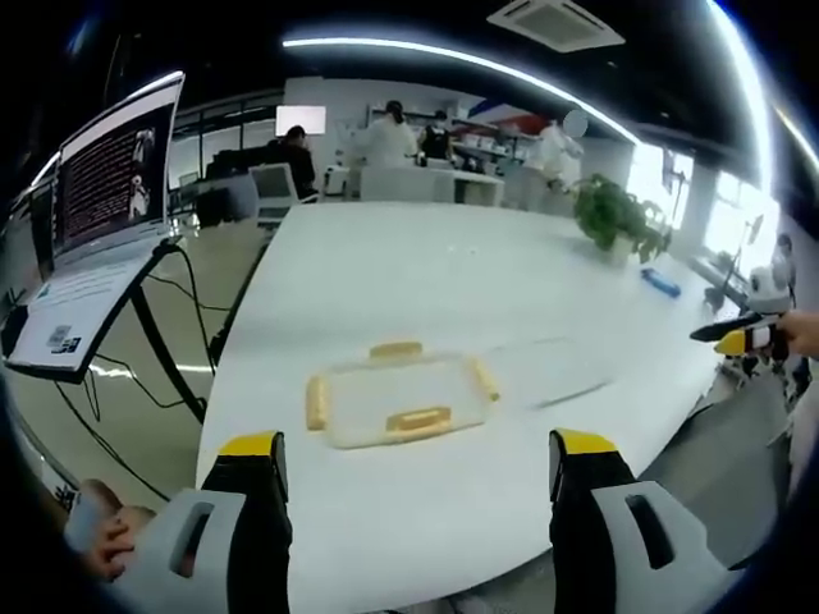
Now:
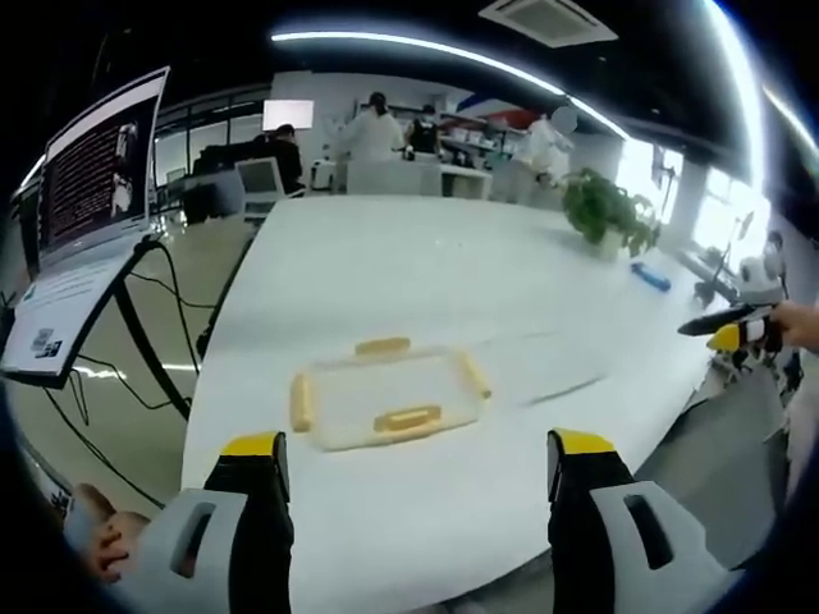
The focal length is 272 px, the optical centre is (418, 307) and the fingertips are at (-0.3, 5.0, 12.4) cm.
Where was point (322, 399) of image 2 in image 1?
[336, 400]
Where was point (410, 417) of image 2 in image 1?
[420, 418]
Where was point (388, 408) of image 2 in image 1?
[400, 409]
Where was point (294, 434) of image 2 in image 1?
[308, 432]
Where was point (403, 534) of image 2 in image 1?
[410, 530]
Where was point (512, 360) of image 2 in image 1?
[521, 364]
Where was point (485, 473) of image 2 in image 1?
[491, 473]
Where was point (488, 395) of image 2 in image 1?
[496, 398]
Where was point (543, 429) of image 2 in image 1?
[546, 429]
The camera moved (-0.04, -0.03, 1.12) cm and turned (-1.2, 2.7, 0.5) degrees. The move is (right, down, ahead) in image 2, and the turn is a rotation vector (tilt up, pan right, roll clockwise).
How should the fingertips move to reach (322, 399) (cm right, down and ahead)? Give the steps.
Same point in image 1: (336, 400)
Lens distortion: small
Corrected for the turn = (336, 400) rotated by (1.2, -2.7, -0.5) degrees = (323, 396)
Parallax in y = 396 − 399 = -3 px, too small to triangulate
Depth by eye ≈ 25.6 cm
Right of the camera ≈ -9.8 cm
Down from the camera ≈ 9.5 cm
Offset = (right, down, depth) − fingertips = (-9.8, 9.5, 25.6) − (-0.3, 5.0, 12.4) = (-9.5, 4.5, 13.2) cm
Between the fingers? no
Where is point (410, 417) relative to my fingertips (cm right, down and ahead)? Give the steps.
Same point in image 1: (420, 418)
Lens distortion: small
Corrected for the turn = (420, 418) rotated by (1.2, -2.7, -0.5) degrees = (408, 412)
Parallax in y = 412 − 417 = -5 px, too small to triangulate
Depth by eye ≈ 22.0 cm
Right of the camera ≈ -0.7 cm
Down from the camera ≈ 9.5 cm
Offset = (right, down, depth) − fingertips = (-0.7, 9.5, 22.0) − (-0.3, 5.0, 12.4) = (-0.4, 4.5, 9.6) cm
Between the fingers? no
